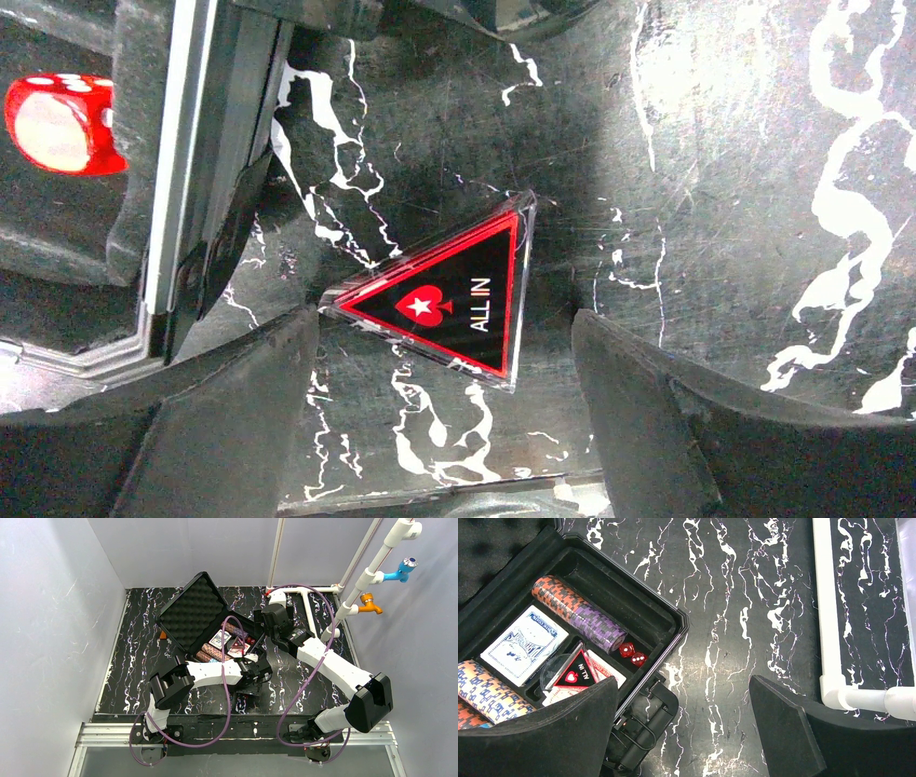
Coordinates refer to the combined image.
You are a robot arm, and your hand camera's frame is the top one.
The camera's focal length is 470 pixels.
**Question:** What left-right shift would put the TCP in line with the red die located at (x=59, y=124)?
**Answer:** left 0.076 meters

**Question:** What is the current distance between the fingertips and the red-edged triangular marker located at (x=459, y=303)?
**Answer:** approximately 0.012 meters

